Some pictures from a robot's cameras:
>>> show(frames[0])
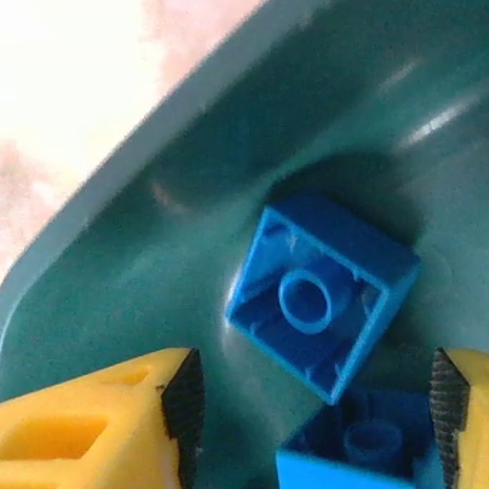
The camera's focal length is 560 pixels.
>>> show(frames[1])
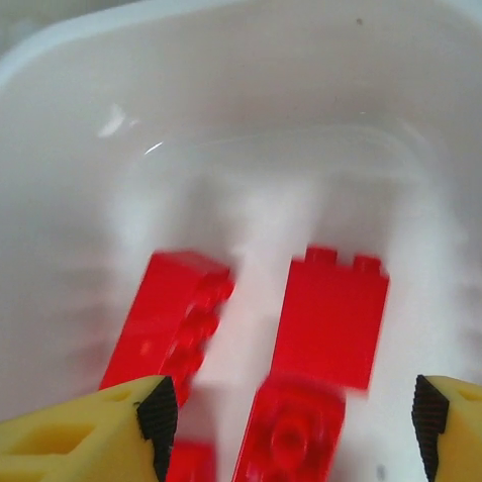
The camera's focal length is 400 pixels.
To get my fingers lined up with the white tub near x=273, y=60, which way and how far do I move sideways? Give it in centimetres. left 0.6
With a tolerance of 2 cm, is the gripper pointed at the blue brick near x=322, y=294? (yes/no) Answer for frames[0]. yes
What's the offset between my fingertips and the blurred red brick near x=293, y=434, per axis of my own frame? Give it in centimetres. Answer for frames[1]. left 0.0, down 4.4, forward 2.5
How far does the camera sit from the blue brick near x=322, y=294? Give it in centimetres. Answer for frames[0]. 12.5
